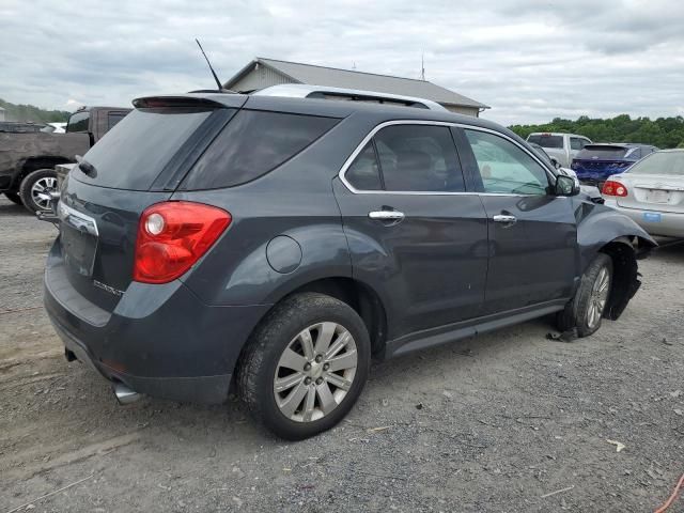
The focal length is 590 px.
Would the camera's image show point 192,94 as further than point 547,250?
No

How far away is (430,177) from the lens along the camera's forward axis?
11.4ft

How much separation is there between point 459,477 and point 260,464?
0.94 m

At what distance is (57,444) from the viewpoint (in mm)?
2893

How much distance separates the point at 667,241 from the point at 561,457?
27.4 ft

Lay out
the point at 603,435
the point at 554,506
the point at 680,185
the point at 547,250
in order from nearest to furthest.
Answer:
the point at 554,506
the point at 603,435
the point at 547,250
the point at 680,185

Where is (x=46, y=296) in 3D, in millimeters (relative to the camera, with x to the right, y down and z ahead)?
(-1589, 216, 3170)

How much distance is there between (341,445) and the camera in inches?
118

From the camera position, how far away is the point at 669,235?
25.9 feet

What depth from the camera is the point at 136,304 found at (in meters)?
2.53

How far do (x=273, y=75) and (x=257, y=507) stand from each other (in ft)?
92.2

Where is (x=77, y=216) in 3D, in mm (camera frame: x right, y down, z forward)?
(-1331, -202, 2965)

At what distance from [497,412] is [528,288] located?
1006 mm

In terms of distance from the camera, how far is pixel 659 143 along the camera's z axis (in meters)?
35.7

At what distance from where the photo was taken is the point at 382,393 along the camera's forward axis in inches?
142

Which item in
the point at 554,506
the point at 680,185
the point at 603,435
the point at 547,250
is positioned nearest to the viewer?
the point at 554,506

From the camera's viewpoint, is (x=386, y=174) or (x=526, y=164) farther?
(x=526, y=164)

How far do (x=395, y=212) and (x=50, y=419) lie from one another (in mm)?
2133

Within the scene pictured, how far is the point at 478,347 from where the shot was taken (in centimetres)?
446

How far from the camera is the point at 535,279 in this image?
13.4ft

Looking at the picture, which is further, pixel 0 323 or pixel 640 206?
pixel 640 206

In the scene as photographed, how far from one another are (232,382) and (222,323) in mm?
395

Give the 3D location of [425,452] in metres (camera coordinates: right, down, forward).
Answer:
(0.42, 0.99, 2.97)
